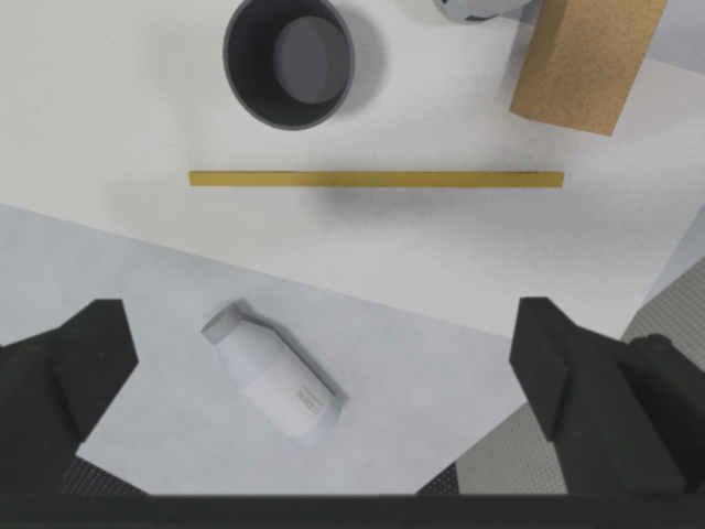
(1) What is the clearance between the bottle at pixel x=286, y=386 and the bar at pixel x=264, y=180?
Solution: 92 mm
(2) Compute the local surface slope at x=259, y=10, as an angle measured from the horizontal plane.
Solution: 85°
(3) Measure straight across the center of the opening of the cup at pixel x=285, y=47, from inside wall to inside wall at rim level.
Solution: 61 mm
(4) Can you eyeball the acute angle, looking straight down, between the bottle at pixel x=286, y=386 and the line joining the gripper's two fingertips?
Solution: 53°
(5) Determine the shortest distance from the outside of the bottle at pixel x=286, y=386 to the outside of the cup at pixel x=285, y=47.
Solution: 156 mm
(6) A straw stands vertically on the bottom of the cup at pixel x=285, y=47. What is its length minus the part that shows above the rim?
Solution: 68 mm
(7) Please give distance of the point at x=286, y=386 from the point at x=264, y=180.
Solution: 157 mm
